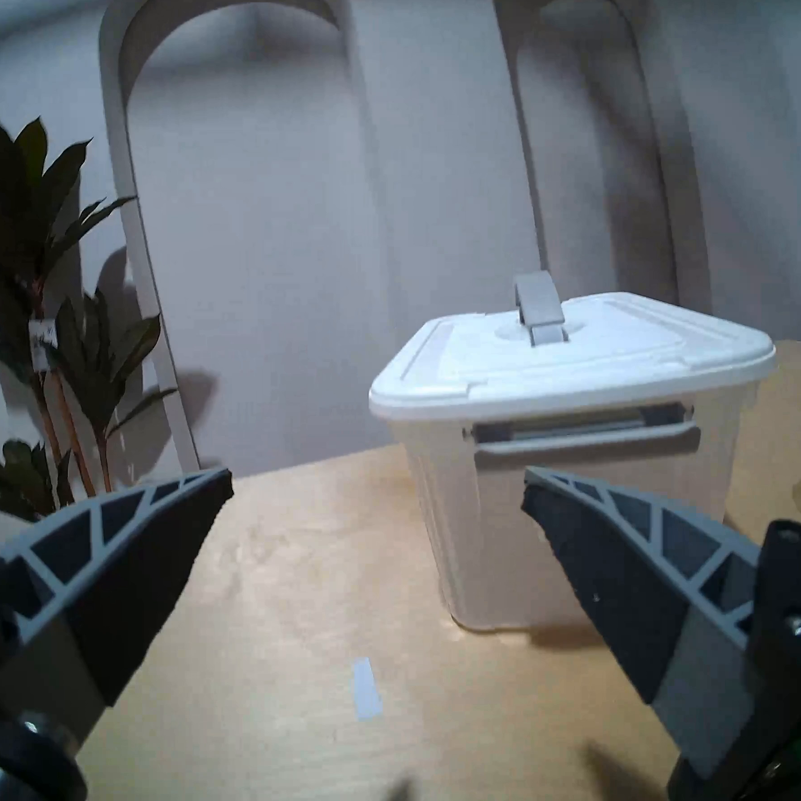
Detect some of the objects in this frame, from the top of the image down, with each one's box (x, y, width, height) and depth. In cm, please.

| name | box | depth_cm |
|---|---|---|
| white plastic storage box | [369, 272, 406, 358] | 18.6 |
| white tape piece | [353, 658, 29, 62] | 23.5 |

